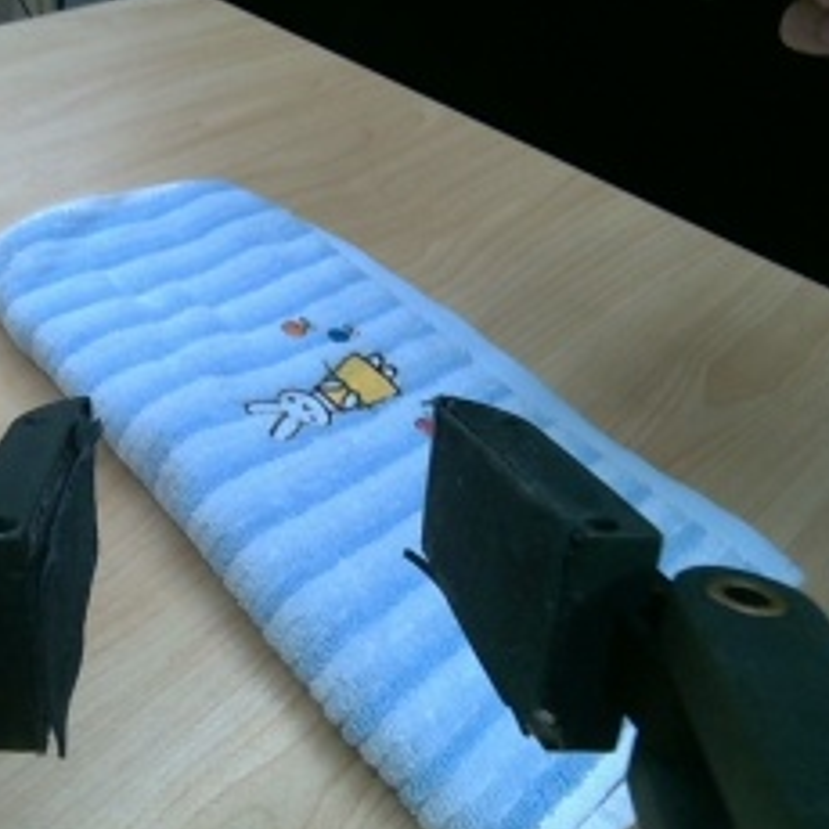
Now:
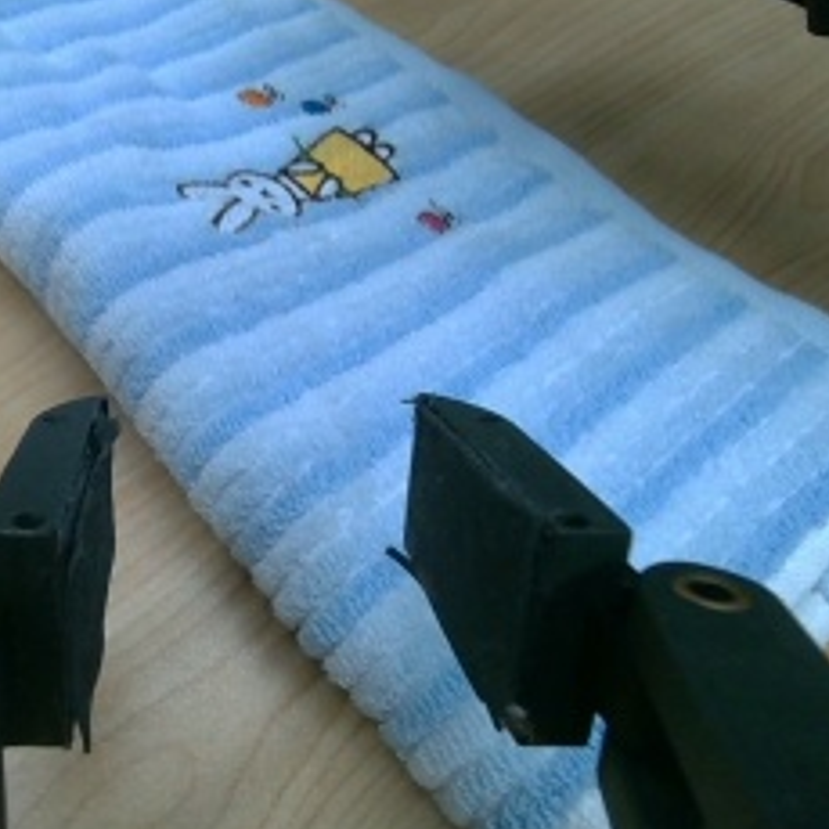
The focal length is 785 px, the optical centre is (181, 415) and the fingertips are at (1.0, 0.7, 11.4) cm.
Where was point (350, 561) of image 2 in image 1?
[376, 678]
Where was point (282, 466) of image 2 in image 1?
[328, 613]
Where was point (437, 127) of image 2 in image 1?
[428, 352]
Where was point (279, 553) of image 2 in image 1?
[328, 673]
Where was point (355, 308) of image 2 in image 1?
[373, 495]
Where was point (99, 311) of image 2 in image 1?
[198, 502]
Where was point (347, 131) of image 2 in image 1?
[362, 355]
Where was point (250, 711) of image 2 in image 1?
[310, 783]
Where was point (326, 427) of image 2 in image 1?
[355, 585]
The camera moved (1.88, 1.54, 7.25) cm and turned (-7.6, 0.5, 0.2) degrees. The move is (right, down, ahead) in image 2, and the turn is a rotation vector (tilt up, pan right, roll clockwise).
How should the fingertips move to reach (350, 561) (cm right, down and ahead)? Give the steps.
Match in image 1: (376, 678)
Lens distortion: small
Corrected for the turn = (376, 678) rotated by (7.6, -0.5, -0.2) degrees = (363, 565)
Disparity in x = 363 - 350 = 13 px
Pixels from centre = 363 - 181 = 182 px
Depth = (focal length · move right - pixels from centre · move ahead) / disparity = (785 · 1.88 - 182 · 7.25) / 13 = (1475.8 - 1319.5) / 13 = 156.3 / 13 = 12.0 cm
Right of the camera = (x - centre x) · depth / focal length = (350 - 181) · 12.0 / 785 = 2.6 cm
Down from the camera = (y - centre y) · depth / focal length = (561 - 415) · 12.0 / 785 = 2.2 cm
Offset = (right, down, depth) - fingertips = (2.6, 2.2, 12.0) - (1.0, 0.7, 11.4) = (1.6, 1.5, 0.6) cm
Between the fingers? maybe
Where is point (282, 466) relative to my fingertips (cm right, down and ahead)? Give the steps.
Match in image 1: (328, 613)
Lens distortion: small
Corrected for the turn = (328, 613) rotated by (7.6, -0.5, -0.2) degrees = (318, 505)
Disparity in y = 505 - 466 = 39 px
Pixels from centre = 505 - 415 = 90 px
Depth = (focal length · move down - pixels from centre · move ahead) / disparity = (785 · 1.54 - 90 · 7.25) / 39 = (1208.9 - 652.5) / 39 = 556.4 / 39 = 14.3 cm
Right of the camera = (x - centre x) · depth / focal length = (282 - 181) · 14.3 / 785 = 1.8 cm
Down from the camera = (y - centre y) · depth / focal length = (466 - 415) · 14.3 / 785 = 0.9 cm
Offset = (right, down, depth) - fingertips = (1.8, 0.9, 14.3) - (1.0, 0.7, 11.4) = (0.8, 0.2, 2.9) cm
Between the fingers? no
